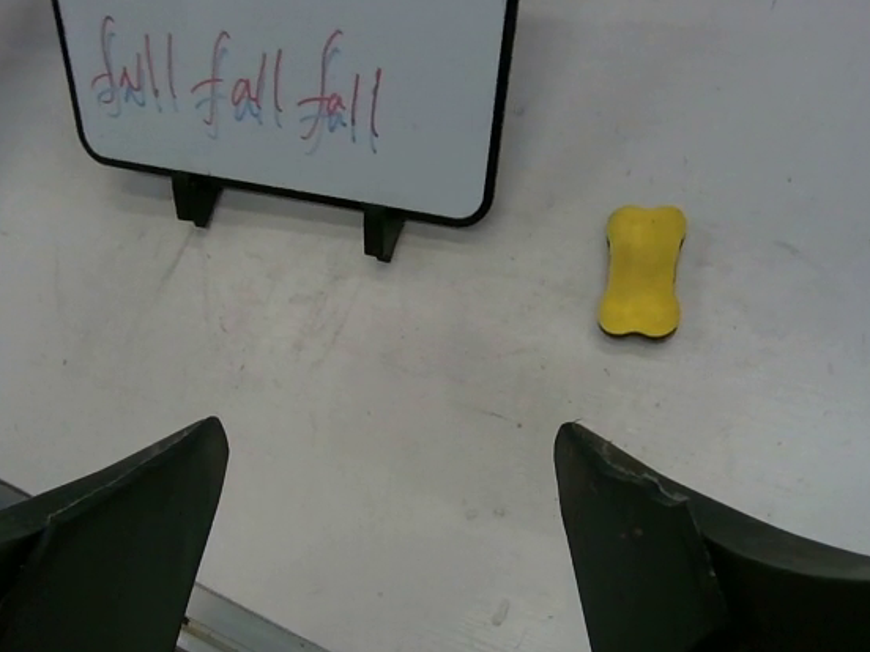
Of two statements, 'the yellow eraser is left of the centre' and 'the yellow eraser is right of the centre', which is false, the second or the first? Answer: The first.
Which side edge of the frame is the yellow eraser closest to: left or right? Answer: Right.
